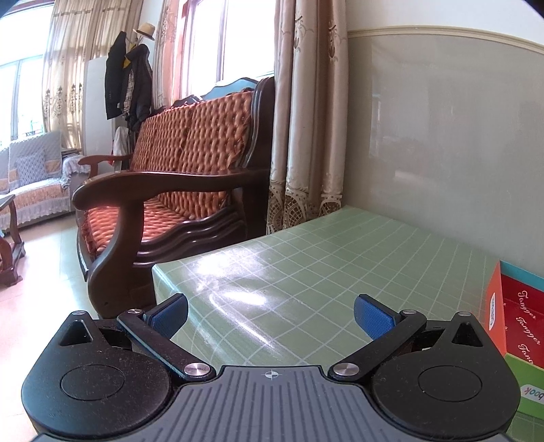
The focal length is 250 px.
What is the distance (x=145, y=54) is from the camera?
1554 millimetres

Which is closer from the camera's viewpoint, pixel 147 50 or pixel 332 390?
pixel 332 390

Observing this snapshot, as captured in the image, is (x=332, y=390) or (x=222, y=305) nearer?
(x=332, y=390)

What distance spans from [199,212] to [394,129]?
727 millimetres

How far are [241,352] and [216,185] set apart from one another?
531 mm

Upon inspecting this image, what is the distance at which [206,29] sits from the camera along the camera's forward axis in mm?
1223

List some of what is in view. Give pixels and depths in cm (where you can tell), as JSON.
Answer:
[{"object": "bare green tablecloth", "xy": [305, 258], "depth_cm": 38.6}, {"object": "box", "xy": [516, 319]}]

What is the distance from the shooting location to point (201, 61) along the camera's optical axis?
4.391ft

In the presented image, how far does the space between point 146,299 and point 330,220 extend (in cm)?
51.7

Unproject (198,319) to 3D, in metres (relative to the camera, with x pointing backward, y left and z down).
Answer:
(-0.255, 0.078, 0.090)

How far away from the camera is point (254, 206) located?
789mm

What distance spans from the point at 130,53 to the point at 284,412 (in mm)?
2477

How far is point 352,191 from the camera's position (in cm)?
71.3

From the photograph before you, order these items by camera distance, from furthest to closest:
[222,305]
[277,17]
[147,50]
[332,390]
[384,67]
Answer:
[147,50] → [277,17] → [384,67] → [222,305] → [332,390]

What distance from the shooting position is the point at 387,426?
38 mm

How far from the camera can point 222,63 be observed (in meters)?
1.173

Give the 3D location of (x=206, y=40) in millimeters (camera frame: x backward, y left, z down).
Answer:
(-1246, 418, -1258)

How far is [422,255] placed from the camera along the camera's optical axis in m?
0.413
